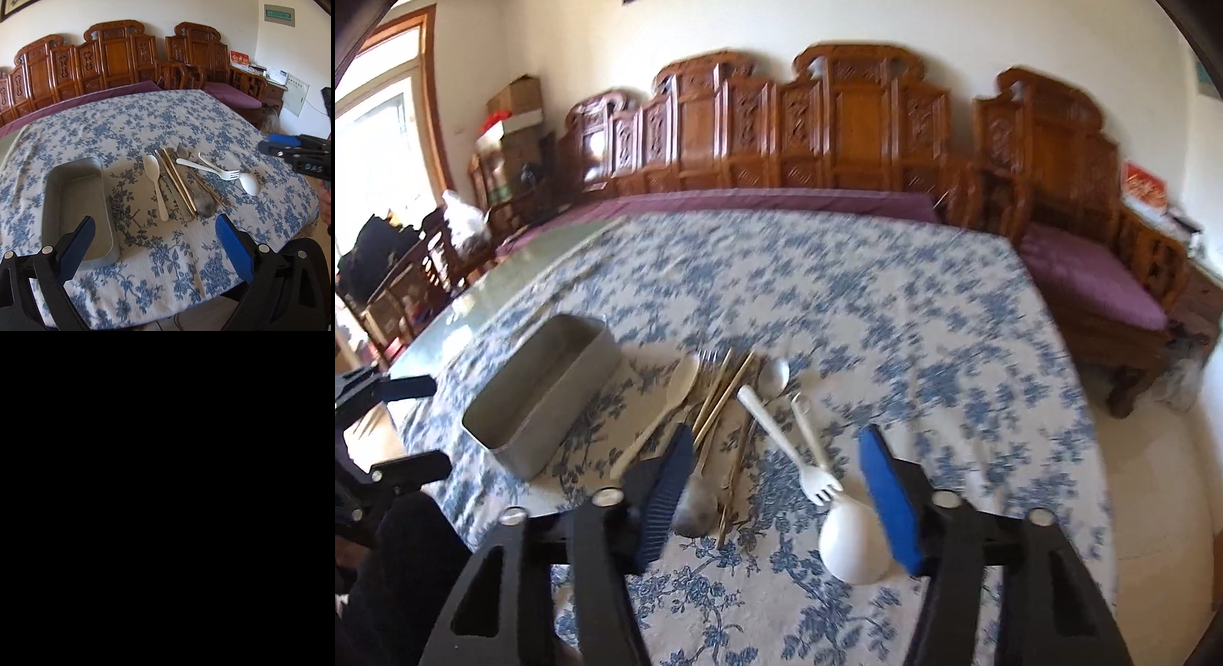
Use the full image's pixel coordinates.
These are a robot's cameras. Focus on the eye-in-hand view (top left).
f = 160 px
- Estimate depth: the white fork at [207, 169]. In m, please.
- 0.352 m.
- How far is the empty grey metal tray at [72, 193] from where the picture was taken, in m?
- 0.290 m.
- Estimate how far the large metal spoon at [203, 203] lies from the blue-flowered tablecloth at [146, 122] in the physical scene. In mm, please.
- 339 mm.
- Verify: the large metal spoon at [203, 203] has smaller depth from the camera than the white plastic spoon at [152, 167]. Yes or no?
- Yes.
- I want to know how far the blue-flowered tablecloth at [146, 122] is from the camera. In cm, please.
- 50.7 cm.
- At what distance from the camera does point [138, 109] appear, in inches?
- 22.8 in.
